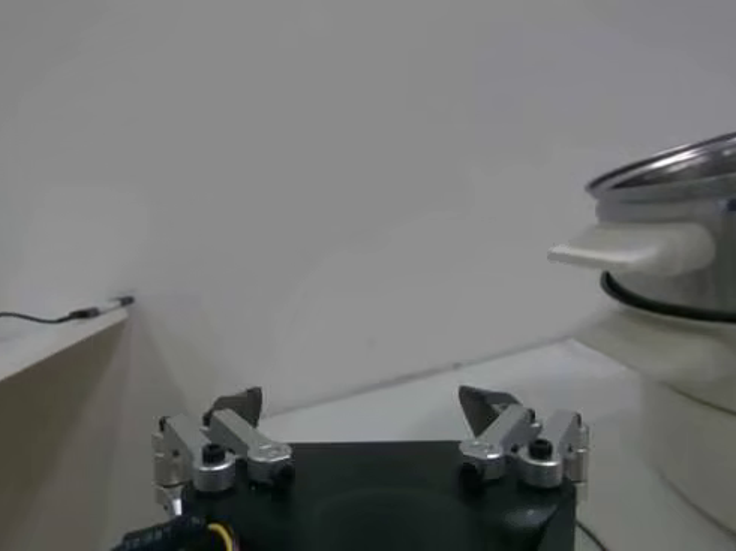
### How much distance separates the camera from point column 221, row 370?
690 mm

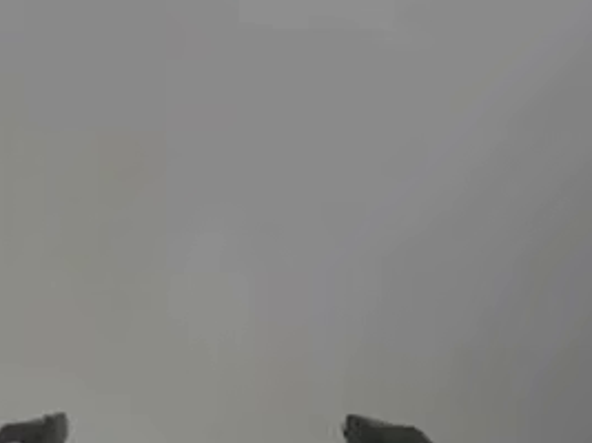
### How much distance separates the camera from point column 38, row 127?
580 mm

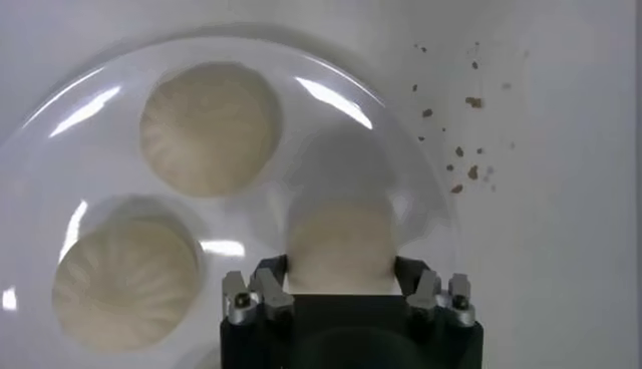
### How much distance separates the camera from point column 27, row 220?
204 mm

